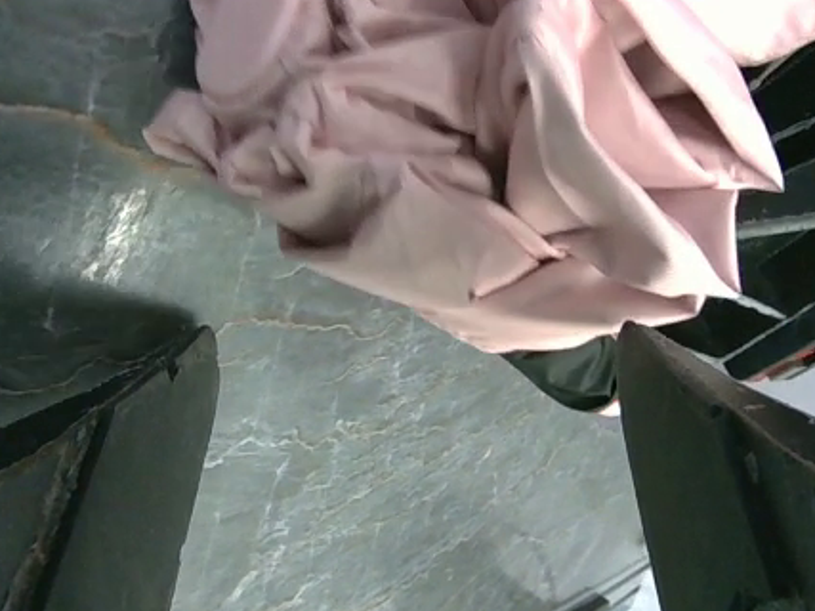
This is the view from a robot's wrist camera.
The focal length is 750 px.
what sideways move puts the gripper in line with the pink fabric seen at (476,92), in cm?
1.0 centimetres right
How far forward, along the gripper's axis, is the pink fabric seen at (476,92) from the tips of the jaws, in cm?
1.3 centimetres
